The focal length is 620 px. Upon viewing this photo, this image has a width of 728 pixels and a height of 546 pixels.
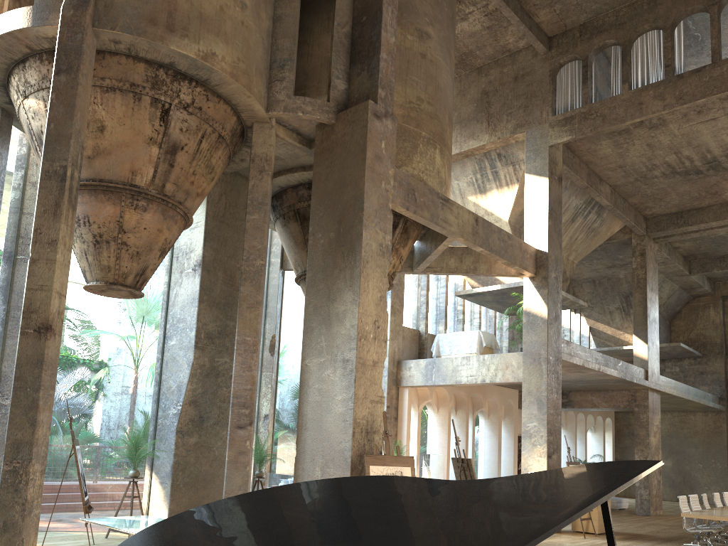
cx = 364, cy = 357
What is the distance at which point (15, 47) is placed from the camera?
7777mm

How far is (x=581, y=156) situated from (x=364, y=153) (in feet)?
31.7

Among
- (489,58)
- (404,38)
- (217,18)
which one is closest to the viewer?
(217,18)

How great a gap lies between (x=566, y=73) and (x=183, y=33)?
10390 mm

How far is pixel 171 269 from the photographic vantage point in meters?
11.4

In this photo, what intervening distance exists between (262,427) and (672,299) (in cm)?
2008

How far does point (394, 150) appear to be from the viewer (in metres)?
9.16

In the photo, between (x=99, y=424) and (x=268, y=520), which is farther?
(x=99, y=424)

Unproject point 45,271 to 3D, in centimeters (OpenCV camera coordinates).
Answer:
(-346, -94, 678)

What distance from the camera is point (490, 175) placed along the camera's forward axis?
54.0 feet

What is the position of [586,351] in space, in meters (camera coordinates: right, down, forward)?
(5.72, -0.15, 16.09)

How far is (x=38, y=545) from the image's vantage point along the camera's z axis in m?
8.98

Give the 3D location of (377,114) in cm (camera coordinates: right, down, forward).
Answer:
(19, -347, 891)

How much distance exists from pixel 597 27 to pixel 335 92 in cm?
831

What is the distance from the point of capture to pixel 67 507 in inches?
1439

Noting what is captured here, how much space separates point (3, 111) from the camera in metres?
9.27

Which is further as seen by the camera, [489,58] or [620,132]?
[489,58]

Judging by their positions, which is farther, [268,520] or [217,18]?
[217,18]

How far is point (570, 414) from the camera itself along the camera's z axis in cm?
2498

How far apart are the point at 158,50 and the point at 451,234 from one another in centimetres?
604

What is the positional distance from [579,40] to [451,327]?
143ft

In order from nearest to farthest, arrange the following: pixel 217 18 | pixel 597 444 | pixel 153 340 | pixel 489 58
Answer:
pixel 217 18 < pixel 489 58 < pixel 597 444 < pixel 153 340

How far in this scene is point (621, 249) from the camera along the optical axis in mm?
21583
